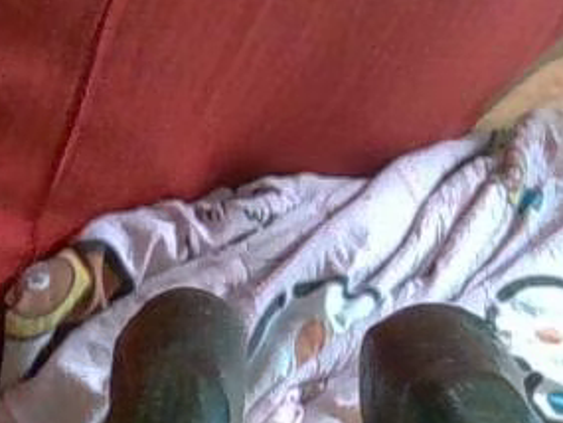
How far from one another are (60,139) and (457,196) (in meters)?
0.417

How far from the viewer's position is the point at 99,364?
1.492 ft

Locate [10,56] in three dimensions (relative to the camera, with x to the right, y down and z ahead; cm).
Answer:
(-10.9, -6.2, 32.2)

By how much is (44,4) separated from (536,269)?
0.489 meters

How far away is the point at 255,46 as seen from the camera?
18.15 inches

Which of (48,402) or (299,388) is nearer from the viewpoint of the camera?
(48,402)

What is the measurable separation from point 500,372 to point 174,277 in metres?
0.437

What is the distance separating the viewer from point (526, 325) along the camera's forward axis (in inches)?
24.14

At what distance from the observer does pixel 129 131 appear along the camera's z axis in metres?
0.433

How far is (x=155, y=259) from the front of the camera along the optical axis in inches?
19.78

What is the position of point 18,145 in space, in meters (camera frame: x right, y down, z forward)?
(-0.122, -0.030, 0.367)

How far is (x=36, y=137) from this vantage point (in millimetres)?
372

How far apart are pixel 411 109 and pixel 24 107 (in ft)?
1.331

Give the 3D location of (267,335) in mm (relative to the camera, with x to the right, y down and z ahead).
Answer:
(-10, 80, 506)

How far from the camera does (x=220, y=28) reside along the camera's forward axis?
42.2 centimetres

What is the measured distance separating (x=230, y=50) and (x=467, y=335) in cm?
37.5

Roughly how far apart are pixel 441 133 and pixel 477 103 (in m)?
0.048

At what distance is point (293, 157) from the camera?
24.78 inches

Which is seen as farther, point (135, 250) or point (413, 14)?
point (413, 14)

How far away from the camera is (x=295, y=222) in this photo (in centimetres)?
57.4
